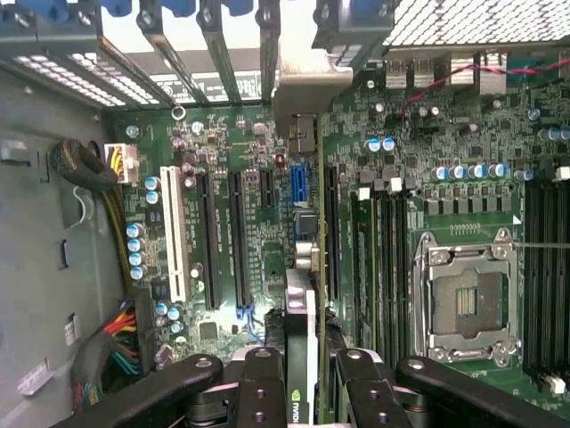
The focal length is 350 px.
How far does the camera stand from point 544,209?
243 millimetres

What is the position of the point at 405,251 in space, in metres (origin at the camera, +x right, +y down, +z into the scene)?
(0.084, 0.023, 0.241)

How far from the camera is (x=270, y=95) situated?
21.8 cm

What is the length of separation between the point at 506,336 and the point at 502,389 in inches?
1.72

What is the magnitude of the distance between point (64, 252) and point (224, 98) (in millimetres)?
125

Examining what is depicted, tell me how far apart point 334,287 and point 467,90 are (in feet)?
0.50

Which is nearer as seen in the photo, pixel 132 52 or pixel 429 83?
pixel 132 52

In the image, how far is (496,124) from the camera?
0.789 feet

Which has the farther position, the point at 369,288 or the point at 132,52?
the point at 369,288

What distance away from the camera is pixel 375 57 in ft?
0.67

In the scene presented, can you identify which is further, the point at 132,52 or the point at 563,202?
the point at 563,202

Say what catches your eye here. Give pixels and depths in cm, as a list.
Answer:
- green motherboard [240, 152]: 23.3 cm
- processor socket [468, 299]: 24.9 cm
- gpu [300, 312]: 13.1 cm

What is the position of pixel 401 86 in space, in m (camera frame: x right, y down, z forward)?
(0.073, -0.082, 0.218)

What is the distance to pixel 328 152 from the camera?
9.29 inches

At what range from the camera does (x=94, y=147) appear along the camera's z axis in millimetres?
217

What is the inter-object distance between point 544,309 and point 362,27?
24.5 cm

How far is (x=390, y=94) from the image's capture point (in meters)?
0.23

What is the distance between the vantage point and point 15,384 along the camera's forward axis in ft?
0.45
